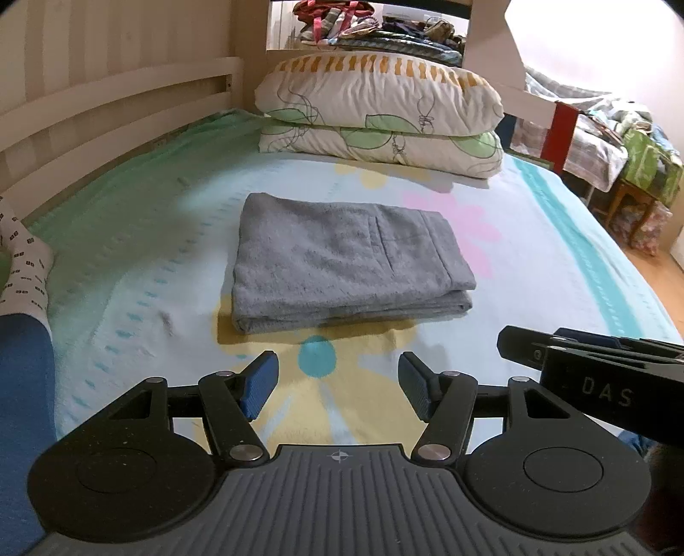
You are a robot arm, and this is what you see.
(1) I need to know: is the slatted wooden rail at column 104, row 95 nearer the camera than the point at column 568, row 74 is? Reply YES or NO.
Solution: YES.
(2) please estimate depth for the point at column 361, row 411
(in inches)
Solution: 11.0 in.
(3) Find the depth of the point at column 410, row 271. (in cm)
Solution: 38.7 cm.
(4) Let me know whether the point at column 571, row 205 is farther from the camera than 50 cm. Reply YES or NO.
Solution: YES.
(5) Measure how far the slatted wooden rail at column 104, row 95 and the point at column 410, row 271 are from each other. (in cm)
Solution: 81.3 cm.
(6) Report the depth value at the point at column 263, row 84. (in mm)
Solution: 688 mm.
